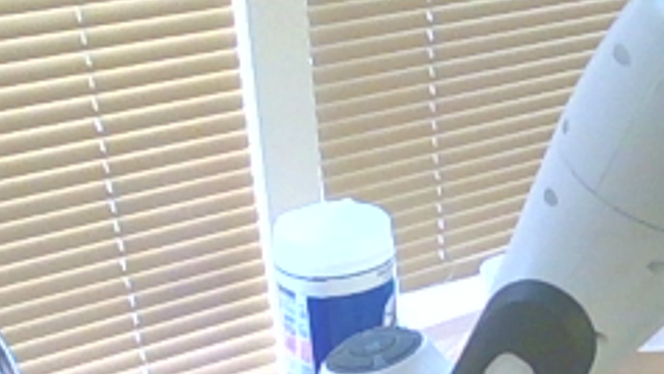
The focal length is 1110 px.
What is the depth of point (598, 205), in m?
0.540
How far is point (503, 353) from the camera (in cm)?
56.3
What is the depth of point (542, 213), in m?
0.564
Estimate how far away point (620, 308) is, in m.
0.549
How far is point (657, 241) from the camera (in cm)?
53.6
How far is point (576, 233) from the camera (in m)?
0.549
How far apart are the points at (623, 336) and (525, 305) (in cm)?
5.2
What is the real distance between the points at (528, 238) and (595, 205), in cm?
4.3
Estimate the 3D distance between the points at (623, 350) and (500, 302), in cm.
6.7
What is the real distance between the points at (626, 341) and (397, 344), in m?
0.207
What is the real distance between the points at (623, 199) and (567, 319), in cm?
6.4
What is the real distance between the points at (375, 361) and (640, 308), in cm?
21.9
